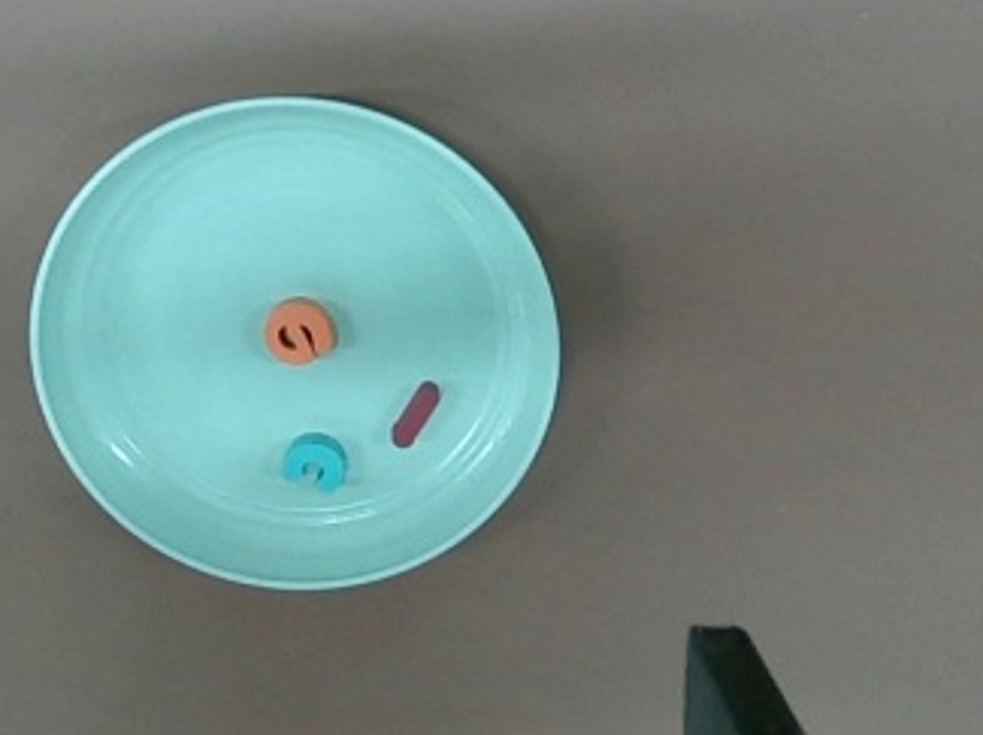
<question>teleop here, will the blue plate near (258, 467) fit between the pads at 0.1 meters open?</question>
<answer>no</answer>
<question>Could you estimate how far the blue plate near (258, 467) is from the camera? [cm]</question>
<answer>Looks like 47.1 centimeters.</answer>
